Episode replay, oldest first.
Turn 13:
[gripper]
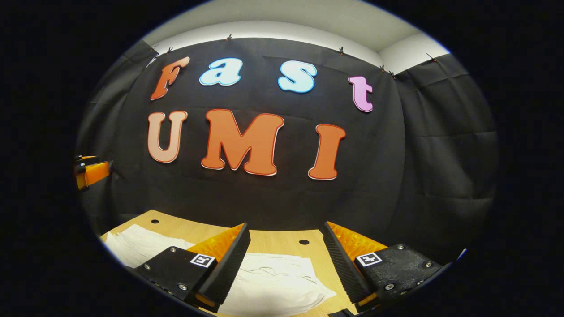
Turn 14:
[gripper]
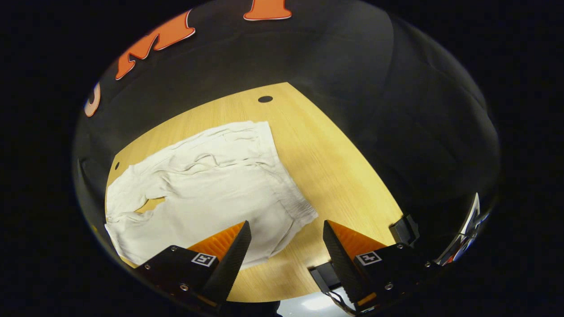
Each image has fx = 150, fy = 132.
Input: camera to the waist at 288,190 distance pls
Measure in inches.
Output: 9.7 in
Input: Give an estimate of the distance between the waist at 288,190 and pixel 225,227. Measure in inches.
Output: 5.3 in
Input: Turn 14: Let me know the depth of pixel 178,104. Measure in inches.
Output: 17.3 in
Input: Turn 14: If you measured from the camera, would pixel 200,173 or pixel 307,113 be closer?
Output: pixel 200,173
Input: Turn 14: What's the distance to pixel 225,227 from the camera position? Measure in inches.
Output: 8.0 in
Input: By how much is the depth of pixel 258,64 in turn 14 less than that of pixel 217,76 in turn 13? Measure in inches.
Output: 4.5 in
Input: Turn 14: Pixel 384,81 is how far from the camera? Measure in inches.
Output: 18.1 in
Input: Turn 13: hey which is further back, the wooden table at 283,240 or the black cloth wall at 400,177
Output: the black cloth wall
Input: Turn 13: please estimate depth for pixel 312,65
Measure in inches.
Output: 25.4 in
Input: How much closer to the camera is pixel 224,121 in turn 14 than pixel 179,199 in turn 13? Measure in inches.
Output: 7.5 in
